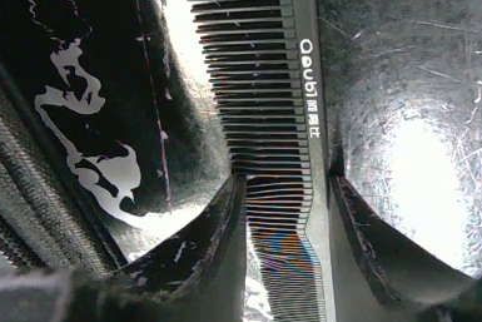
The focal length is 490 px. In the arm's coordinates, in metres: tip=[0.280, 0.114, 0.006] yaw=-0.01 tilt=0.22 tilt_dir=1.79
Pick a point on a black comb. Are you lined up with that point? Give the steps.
Black comb: pixel (253, 3)
Going straight down, the gripper lands at: (289, 187)
Error right in the picture ≈ -0.008 m
Error up in the picture ≈ 0.061 m
Picture right, in the arm's axes = (cos(yaw), sin(yaw)) = (cos(-0.01), sin(-0.01)) = (1.000, -0.010)
Picture up, in the arm's axes = (-sin(yaw), cos(yaw)) = (0.010, 1.000)
Move = error right × picture right + error up × picture up = -0.008 × (1.000, -0.010) + 0.061 × (0.010, 1.000) = (-0.007, 0.061) m
Goal = tip + move = (0.280, 0.114) + (-0.007, 0.061) = (0.273, 0.175) m
Length of the move = √((-0.007)² + 0.061²) = 0.061 m
Lined up (within 0.02 m)? 0.061 ≥ 0.02, so no
